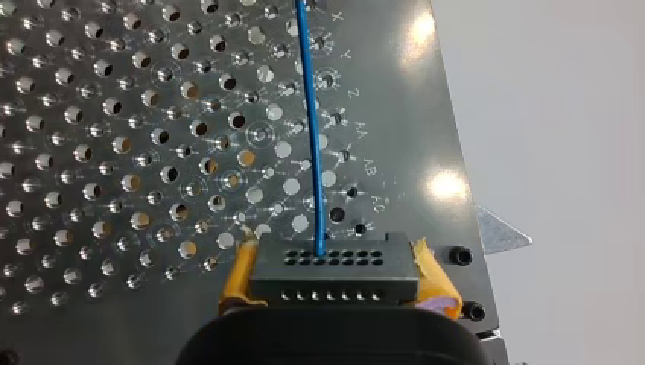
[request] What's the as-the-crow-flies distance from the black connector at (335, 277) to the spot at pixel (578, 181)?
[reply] approximately 21.3 cm
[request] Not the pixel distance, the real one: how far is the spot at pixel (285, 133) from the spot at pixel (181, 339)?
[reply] approximately 12.0 cm
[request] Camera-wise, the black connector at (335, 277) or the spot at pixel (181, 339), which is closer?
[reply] the black connector at (335, 277)
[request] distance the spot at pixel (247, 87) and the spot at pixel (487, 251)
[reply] approximately 16.1 cm
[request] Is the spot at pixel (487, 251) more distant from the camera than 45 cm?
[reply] nope
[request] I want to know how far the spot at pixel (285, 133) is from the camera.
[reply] approximately 23.9 cm
